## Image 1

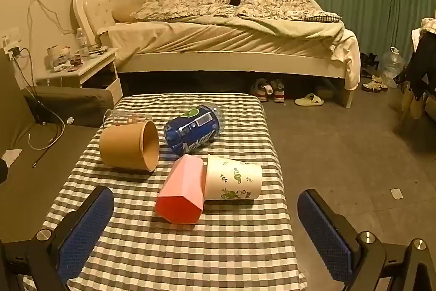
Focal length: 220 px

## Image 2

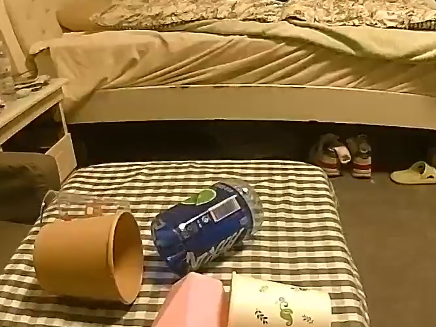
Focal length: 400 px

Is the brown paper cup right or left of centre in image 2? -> Left.
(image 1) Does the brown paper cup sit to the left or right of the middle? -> Left.
